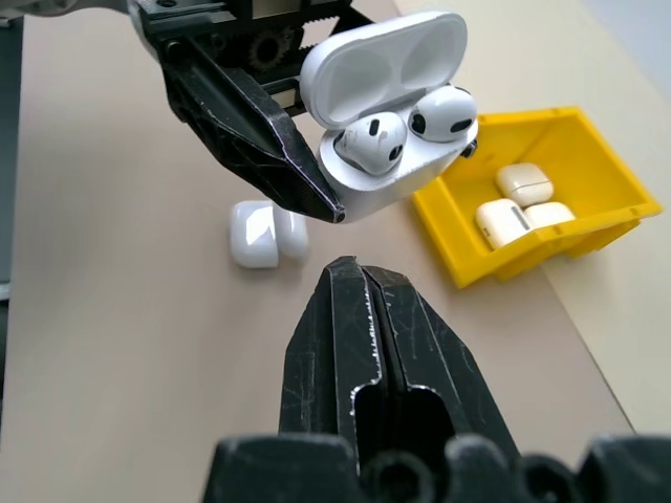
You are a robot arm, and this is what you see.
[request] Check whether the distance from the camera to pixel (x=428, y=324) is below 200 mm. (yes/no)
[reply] yes
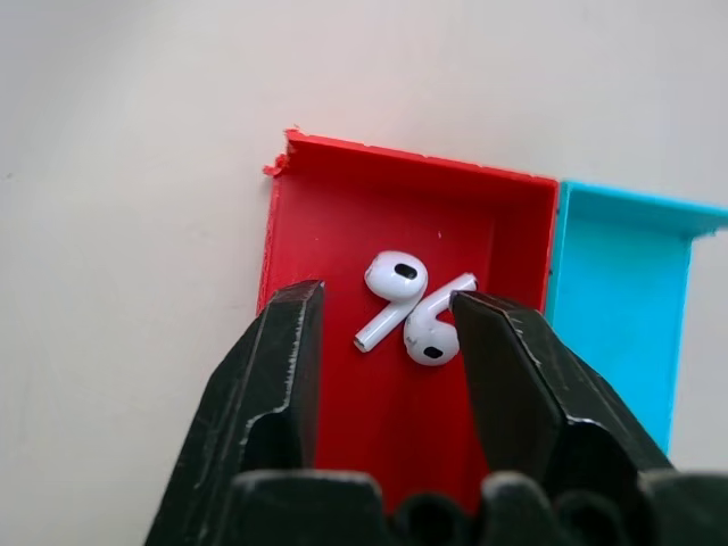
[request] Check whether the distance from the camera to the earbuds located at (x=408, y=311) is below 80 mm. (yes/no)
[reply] no
